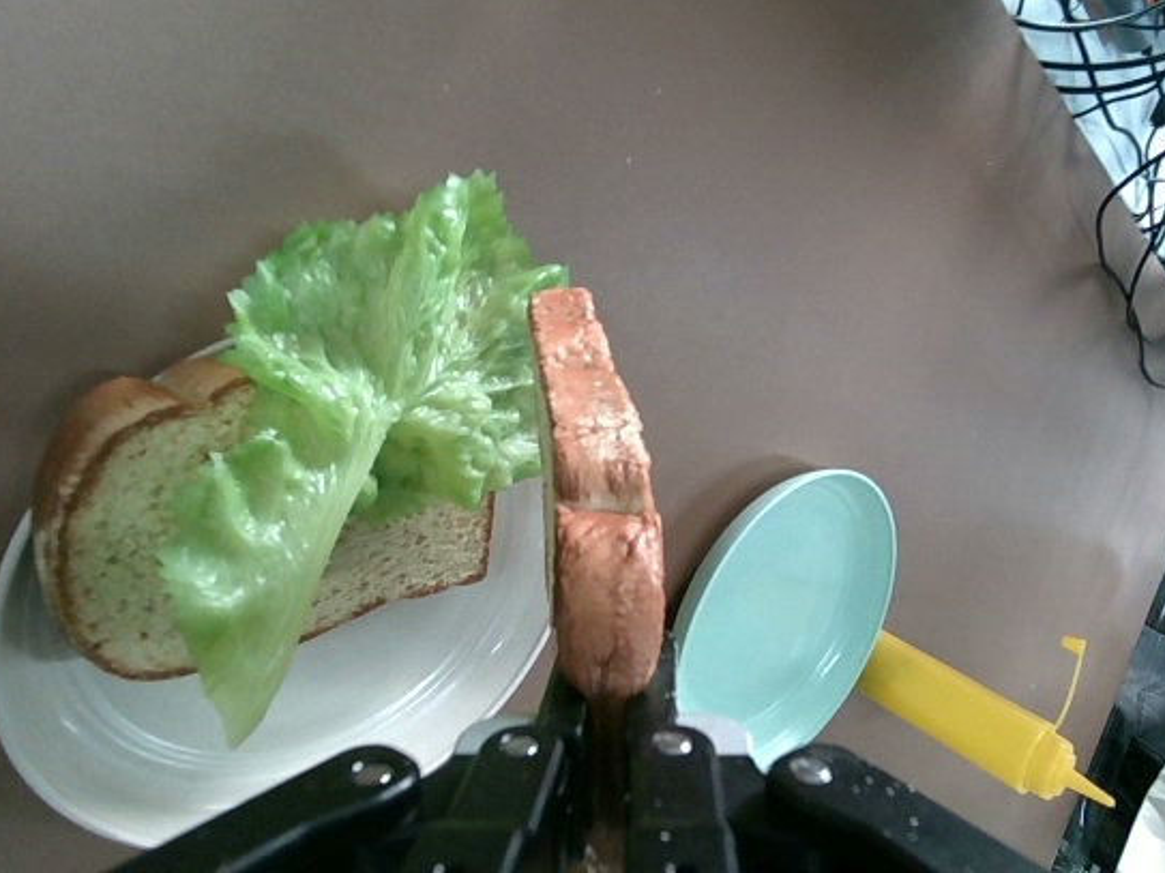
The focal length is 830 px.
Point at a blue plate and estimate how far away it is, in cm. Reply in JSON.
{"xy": [786, 599], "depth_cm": 51.9}
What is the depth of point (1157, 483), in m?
1.039
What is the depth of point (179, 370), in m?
0.228
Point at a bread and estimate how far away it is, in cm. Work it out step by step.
Location: (606, 524)
Endpoints: (552, 499), (651, 492)
Size in the image = √((651 − 552)² + (499 − 492)²) = 99 px
Physical size ≈ 1.6 cm
Distance from the camera = focal length × physical size ÷ size in the image = 830 × 1.6 ÷ 99 = 13.4 cm
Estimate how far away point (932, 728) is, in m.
0.560
